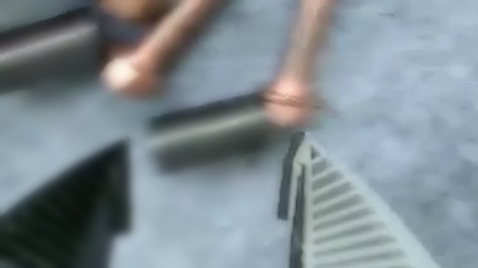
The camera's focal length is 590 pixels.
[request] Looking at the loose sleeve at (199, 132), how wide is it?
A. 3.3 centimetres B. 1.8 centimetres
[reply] B.
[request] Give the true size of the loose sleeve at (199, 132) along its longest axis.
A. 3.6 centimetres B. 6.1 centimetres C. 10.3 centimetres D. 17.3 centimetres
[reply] A.
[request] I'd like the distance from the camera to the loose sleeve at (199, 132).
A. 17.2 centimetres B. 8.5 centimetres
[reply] A.
